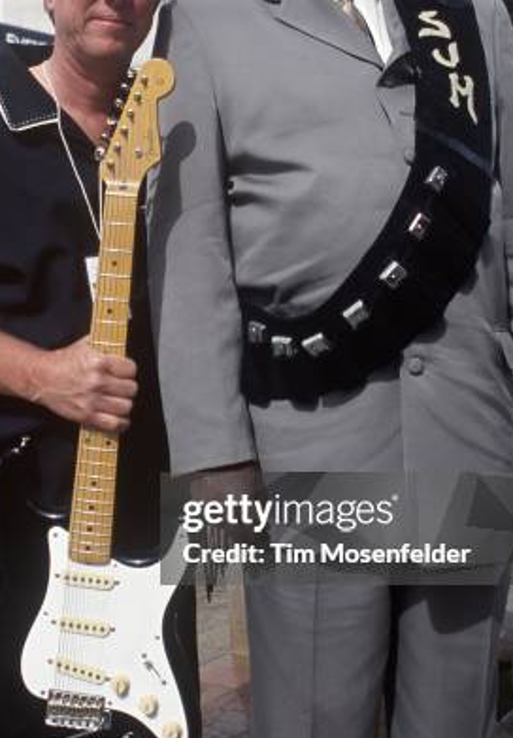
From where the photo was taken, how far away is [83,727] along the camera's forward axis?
1.78 metres

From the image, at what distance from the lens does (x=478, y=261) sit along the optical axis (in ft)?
6.09

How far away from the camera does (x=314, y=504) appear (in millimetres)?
1830

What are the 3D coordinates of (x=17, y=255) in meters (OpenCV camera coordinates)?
(-0.41, -0.19, 1.81)

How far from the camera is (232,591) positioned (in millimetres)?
3400

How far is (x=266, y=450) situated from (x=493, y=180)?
2.01ft

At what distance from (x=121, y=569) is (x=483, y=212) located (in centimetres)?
86

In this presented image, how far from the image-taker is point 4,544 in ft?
5.93

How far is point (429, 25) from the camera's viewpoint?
1888 mm

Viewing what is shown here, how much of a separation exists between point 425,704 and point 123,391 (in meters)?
0.78

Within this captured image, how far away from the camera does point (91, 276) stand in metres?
1.84

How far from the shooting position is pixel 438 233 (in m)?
1.78

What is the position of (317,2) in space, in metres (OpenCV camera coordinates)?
(0.11, -0.63, 1.83)

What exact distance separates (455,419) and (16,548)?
775mm

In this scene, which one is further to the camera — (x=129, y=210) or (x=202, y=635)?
(x=202, y=635)

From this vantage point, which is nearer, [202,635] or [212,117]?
[212,117]

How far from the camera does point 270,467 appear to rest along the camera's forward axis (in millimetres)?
1842

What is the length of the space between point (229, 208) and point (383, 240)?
0.27m

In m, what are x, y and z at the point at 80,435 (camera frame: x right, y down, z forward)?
(-0.30, 0.11, 1.81)

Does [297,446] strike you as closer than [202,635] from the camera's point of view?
Yes

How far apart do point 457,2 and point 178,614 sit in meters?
1.20
